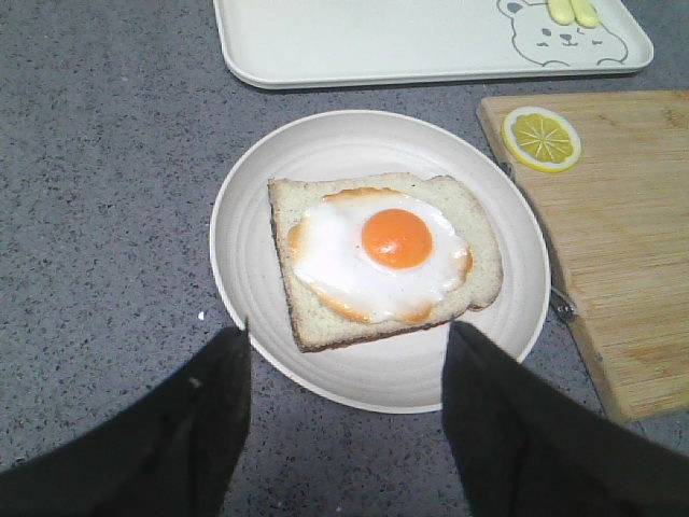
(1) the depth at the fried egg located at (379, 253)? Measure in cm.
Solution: approx. 29.8cm
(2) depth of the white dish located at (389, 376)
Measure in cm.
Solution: approx. 28.5cm
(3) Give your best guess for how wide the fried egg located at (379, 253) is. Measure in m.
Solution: approx. 0.090m
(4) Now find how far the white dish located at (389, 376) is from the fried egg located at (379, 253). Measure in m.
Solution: approx. 0.067m
